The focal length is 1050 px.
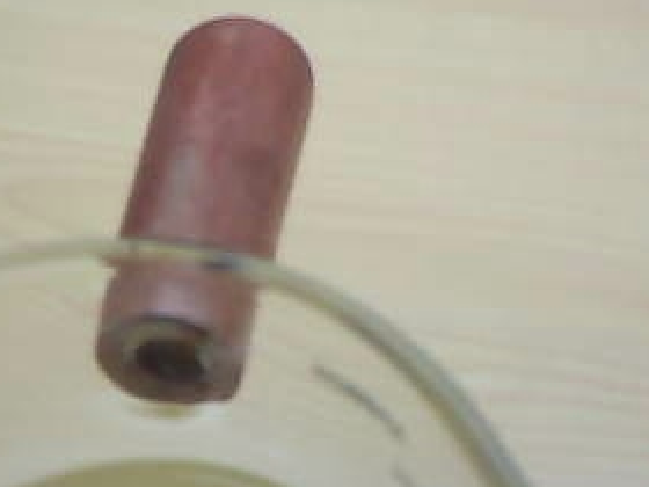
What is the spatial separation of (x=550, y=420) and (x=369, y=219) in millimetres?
89

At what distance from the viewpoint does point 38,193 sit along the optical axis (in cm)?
35.5

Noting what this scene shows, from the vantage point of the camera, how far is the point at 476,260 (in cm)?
32.7

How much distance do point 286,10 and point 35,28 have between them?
0.105m

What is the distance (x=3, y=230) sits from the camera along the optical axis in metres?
0.343

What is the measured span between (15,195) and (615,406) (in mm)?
202

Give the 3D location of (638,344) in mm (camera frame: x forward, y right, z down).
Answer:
(303, 86, 27)

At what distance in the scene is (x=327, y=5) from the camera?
0.432m

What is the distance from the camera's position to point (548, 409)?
28.9 cm

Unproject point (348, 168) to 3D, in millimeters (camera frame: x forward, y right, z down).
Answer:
(358, 8, -26)

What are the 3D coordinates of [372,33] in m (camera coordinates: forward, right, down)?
(0.415, 0.019, -0.083)

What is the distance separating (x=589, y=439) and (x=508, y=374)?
2.7cm

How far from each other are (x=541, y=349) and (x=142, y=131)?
16.2 cm

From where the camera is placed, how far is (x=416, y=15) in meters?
0.423

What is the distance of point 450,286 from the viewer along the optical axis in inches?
12.57

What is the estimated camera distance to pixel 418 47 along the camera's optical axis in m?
0.407

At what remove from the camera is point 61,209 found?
349 mm
